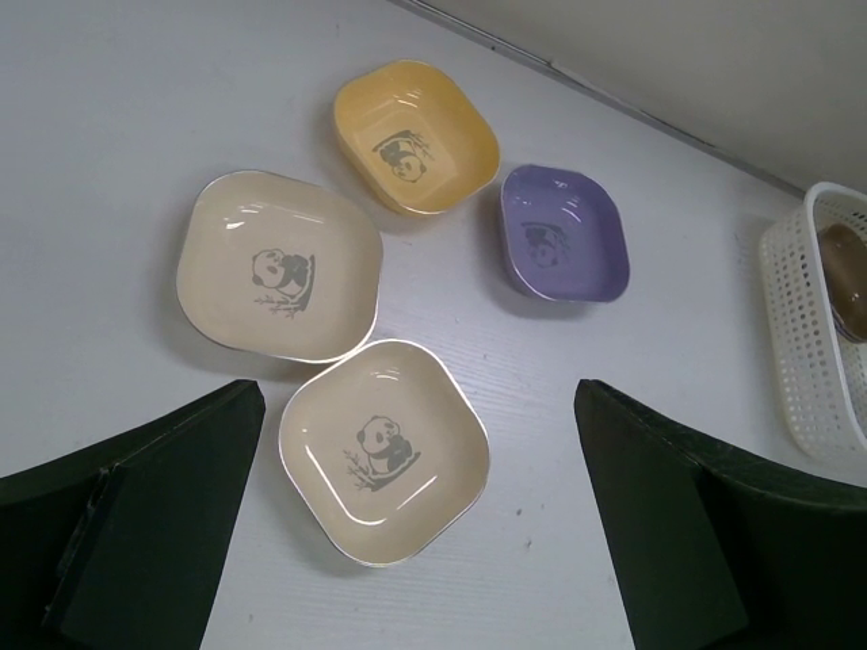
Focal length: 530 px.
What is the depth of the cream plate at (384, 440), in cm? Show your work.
Physical size ≈ 14.8 cm
Opposite edges: (330, 367), (440, 532)
Size in pixels = √((440 - 330)² + (532 - 367)²) = 198 px
Depth = focal length × physical size / size in pixels = 530 × 14.8 / 198 = 39.6 cm
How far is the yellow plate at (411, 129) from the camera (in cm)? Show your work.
Physical size ≈ 13.7 cm
Opposite edges: (367, 75), (462, 198)
Size in pixels = √((462 - 367)² + (198 - 75)²) = 155 px
Depth = focal length × physical size / size in pixels = 530 × 13.7 / 155 = 46.8 cm
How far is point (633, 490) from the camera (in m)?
0.11
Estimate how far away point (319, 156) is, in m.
0.46
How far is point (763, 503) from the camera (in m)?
0.07
